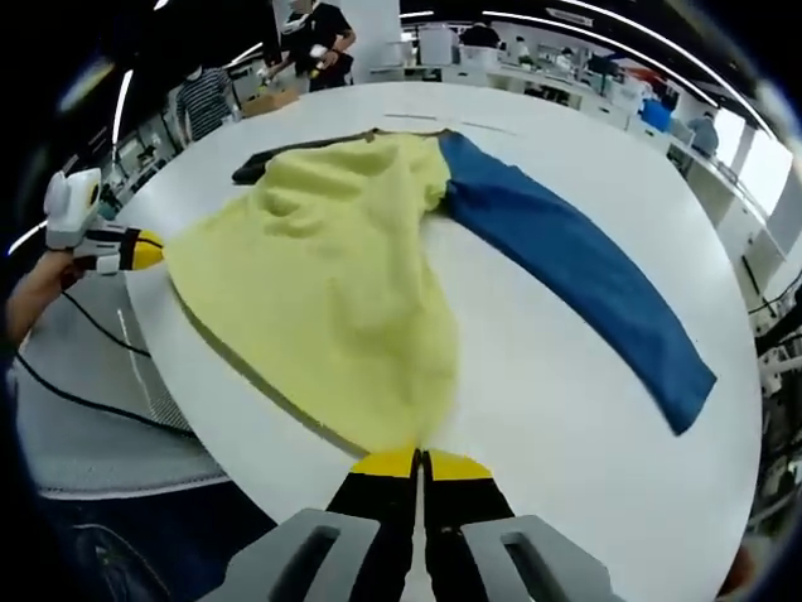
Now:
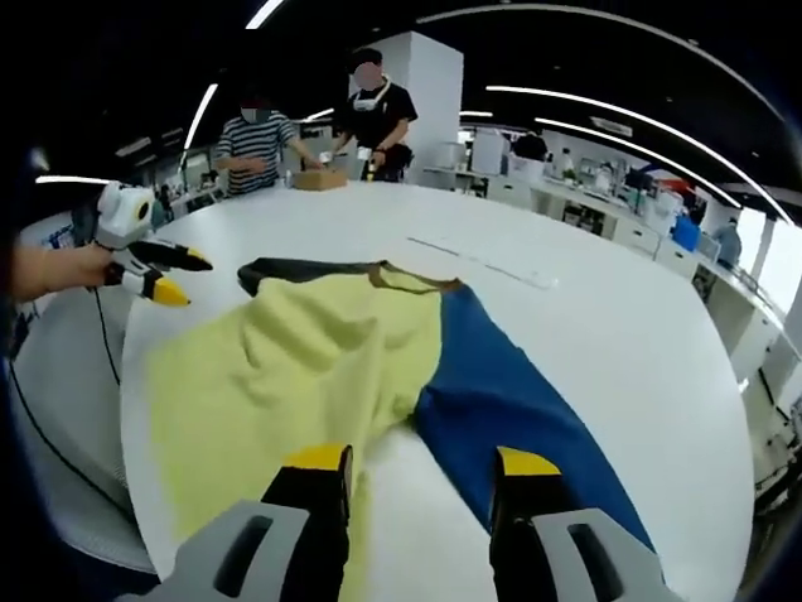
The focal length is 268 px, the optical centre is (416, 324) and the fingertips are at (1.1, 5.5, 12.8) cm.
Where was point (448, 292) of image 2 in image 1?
[442, 136]
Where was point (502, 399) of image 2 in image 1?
[513, 191]
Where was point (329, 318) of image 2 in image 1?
[351, 158]
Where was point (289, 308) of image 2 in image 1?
[309, 164]
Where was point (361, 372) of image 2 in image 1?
[396, 180]
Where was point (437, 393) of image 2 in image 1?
[460, 185]
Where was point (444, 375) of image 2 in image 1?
[461, 177]
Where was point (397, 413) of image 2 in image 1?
[431, 199]
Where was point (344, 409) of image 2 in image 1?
[389, 208]
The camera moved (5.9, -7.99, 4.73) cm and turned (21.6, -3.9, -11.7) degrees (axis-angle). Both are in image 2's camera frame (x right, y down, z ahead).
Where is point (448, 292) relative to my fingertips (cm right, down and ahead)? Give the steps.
In image 1: (442, 136)
Lens distortion: too large to triangulate
Depth by eye ≈ 33.7 cm
Right of the camera = (x − centre x) × depth / focal length = (448 − 416) × 33.7 / 268 = 4.0 cm
Down from the camera = (y − centre y) × depth / focal length = (292 − 324) × 33.7 / 268 = -4.0 cm
From the fingertips = (right, down, depth) − fingertips = (4.0, -4.0, 33.7) − (1.1, 5.5, 12.8) = (2.9, -9.5, 20.9) cm
Would the fingertips close on that exact spot? no
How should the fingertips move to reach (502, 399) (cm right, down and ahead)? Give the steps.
In image 1: (513, 191)
Lens distortion: too large to triangulate
Depth by eye ≈ 20.3 cm
Right of the camera ≈ 7.0 cm
Down from the camera ≈ 6.1 cm
From the fingertips = (right, down, depth) − fingertips = (7.0, 6.1, 20.3) − (1.1, 5.5, 12.8) = (5.9, 0.6, 7.5) cm
Would the fingertips close on that exact spot? no
